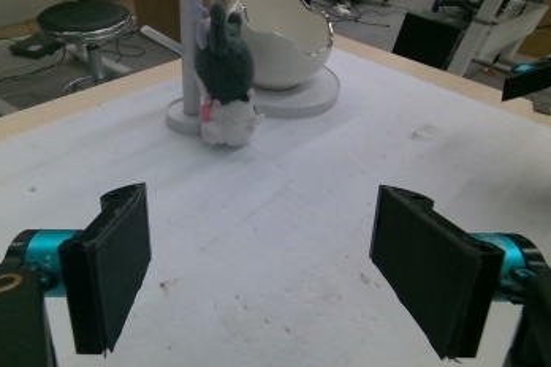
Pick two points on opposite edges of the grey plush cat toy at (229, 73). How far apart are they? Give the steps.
True size ≈ 5.3 cm
Endpoints: (197, 77), (254, 71)
Apparent size = √((254 - 197)² + (77 - 71)²) = 57 px
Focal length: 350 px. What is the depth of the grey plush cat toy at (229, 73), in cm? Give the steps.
Distance = focal length × true size / apparent size = 350 × 5.3 / 57 = 32.5 cm
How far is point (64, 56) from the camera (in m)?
1.896
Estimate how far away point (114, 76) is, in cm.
163.7
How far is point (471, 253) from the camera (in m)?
0.067
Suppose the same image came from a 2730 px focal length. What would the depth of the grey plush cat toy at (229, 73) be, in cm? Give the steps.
Distance = focal length × true size / apparent size = 2730 × 5.3 / 57 = 253.8 cm
